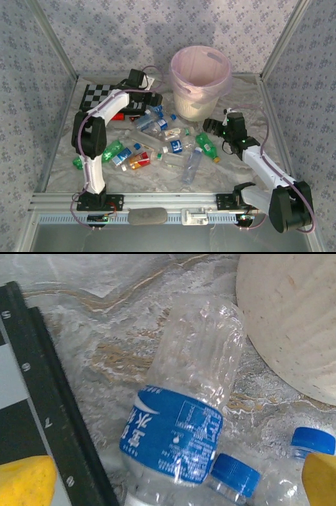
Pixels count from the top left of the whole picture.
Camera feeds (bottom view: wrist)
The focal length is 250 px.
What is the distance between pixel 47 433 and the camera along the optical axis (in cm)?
16.2

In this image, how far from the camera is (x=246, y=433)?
0.712ft

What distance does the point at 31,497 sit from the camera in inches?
3.23

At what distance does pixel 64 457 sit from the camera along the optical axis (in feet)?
0.527

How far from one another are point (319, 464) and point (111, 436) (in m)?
0.157

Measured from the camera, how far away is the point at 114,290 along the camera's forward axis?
8.91 inches

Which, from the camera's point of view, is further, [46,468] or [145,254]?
[145,254]

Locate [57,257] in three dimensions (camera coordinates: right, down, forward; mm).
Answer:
(-100, -110, 226)

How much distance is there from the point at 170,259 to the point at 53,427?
0.589 feet

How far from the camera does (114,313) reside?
0.730ft

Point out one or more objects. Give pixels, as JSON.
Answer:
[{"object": "clear blue-labelled bottle", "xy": [181, 425]}]

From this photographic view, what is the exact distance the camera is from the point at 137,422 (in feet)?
0.514

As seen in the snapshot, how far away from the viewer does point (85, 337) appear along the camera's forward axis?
0.216 m

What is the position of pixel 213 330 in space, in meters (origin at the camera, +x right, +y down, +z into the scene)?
(0.030, -0.033, 0.166)

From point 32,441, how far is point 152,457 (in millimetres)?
78

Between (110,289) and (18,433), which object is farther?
(110,289)

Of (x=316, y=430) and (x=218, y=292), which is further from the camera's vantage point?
(x=218, y=292)

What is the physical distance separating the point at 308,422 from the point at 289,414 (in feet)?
0.061
